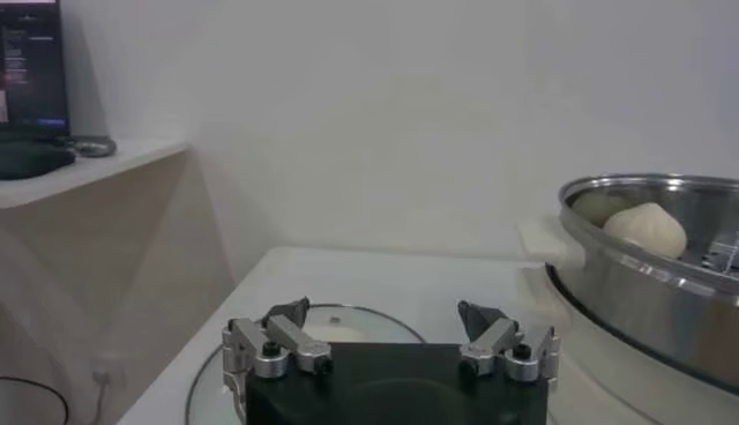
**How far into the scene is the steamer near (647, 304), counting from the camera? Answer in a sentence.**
Its depth is about 262 mm.

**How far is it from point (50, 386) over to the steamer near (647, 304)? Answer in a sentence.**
The distance is about 1433 mm.

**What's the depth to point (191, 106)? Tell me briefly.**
Close to 719 mm.

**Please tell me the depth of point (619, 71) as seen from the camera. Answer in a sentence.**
It's 586 mm away.

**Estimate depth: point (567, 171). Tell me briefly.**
Around 647 mm.

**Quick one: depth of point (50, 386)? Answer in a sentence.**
I'd say 1069 mm.

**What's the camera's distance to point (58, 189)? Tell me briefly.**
Somewhere near 502 mm.

